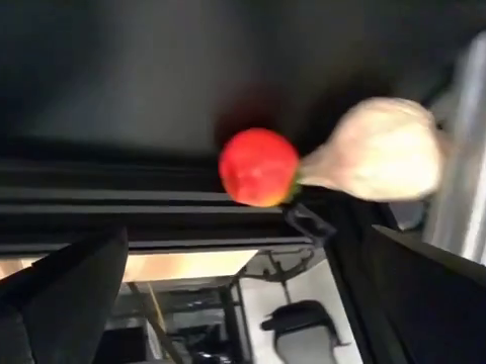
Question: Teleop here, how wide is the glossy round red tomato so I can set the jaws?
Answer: 3.3cm, roughly.

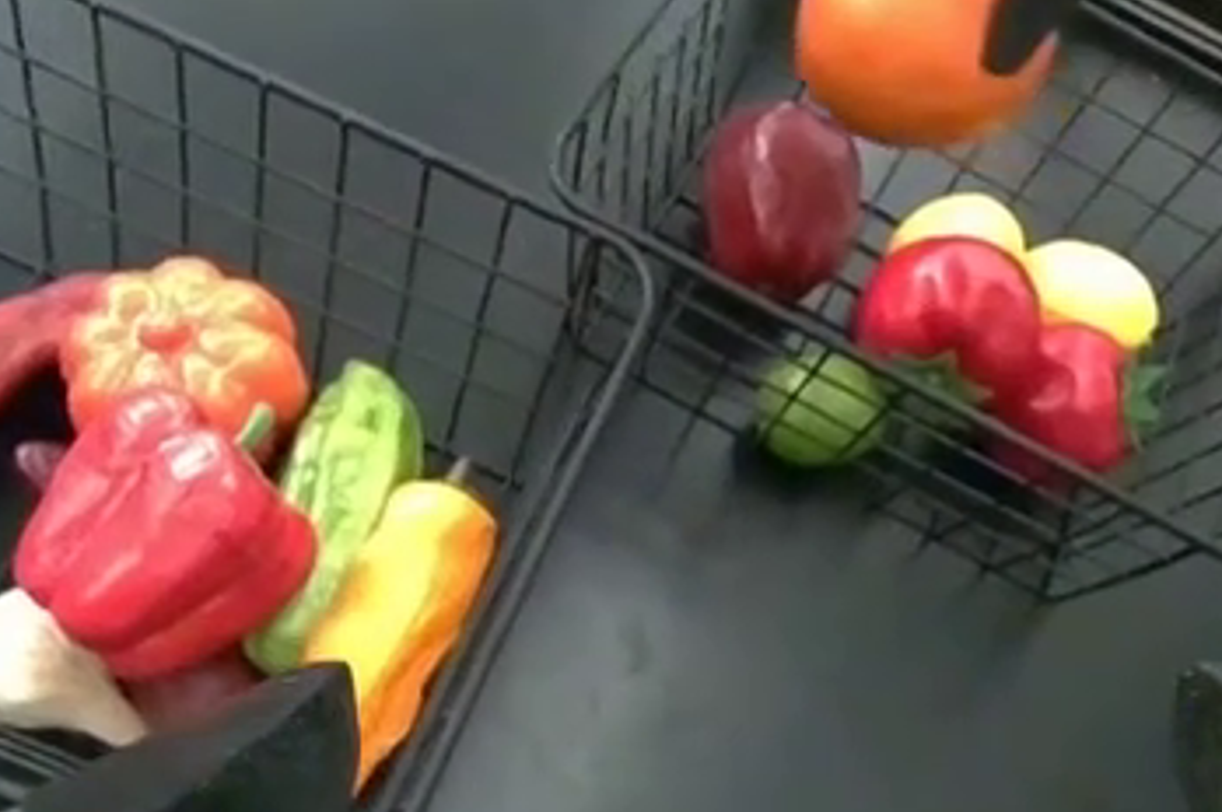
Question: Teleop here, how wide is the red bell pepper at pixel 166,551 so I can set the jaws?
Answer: 6.9cm, roughly.

